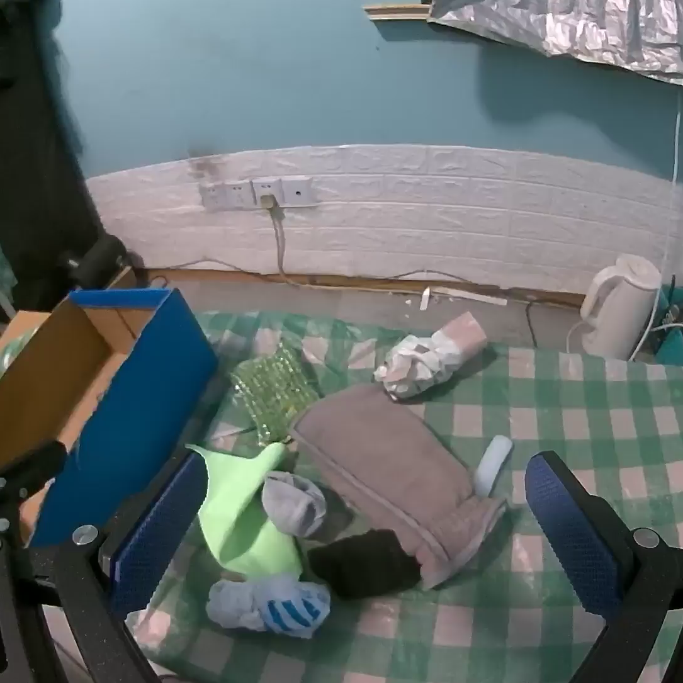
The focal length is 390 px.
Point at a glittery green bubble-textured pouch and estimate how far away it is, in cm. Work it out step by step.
Position in the image: (272, 395)
Edges: (246, 410), (311, 375)
Apparent size = √((311 − 246)² + (410 − 375)²) = 74 px
True size ≈ 7.6 cm
Depth = focal length × true size / apparent size = 390 × 7.6 / 74 = 40.1 cm
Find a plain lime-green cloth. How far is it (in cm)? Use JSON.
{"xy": [243, 524], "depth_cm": 29.5}
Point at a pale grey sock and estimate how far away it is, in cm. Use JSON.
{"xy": [291, 502], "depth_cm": 28.2}
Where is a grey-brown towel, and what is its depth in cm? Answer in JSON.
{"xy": [388, 467], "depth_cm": 30.2}
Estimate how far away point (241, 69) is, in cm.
68.5
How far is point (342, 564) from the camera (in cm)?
25.9
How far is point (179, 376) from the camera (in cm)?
36.2
